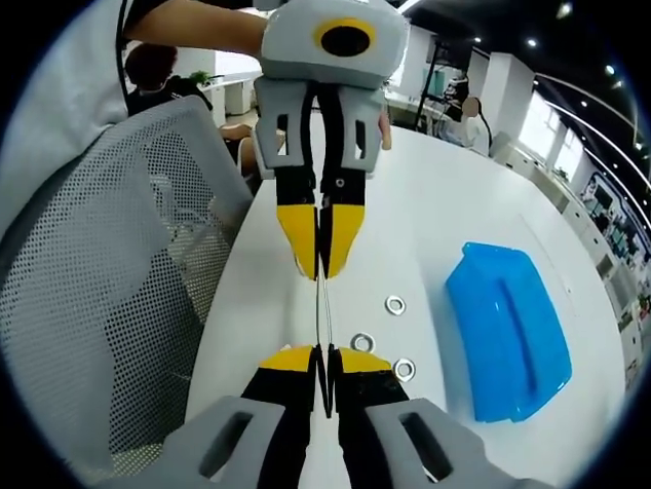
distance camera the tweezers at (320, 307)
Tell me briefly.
The tweezers at (320, 307) appears at a camera distance of 174 mm.
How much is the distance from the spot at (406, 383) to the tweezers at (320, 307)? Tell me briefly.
Measured point to point, the spot at (406, 383) and the tweezers at (320, 307) are 95 mm apart.
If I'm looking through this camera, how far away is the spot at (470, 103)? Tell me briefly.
The distance between the lens and the spot at (470, 103) is 1479 mm.
